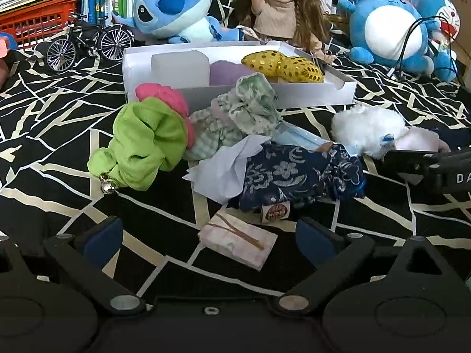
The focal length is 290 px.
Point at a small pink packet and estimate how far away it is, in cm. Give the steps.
Pixel: (238, 244)
Opposite edges: (206, 223), (269, 255)
Size in pixels = sqrt((269 - 206)^2 + (255 - 223)^2) = 71 px
Physical size ≈ 4.3 cm
Depth = focal length * physical size / size in pixels = 290 * 4.3 / 71 = 17.6 cm
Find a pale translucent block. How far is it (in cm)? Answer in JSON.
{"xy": [179, 69], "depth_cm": 28.5}
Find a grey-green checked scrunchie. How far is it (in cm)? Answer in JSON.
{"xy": [244, 111], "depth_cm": 21.3}
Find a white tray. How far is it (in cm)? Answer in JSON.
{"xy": [313, 96], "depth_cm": 33.8}
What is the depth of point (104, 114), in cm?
31.1
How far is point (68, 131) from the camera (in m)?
0.28
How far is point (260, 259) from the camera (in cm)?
15.5
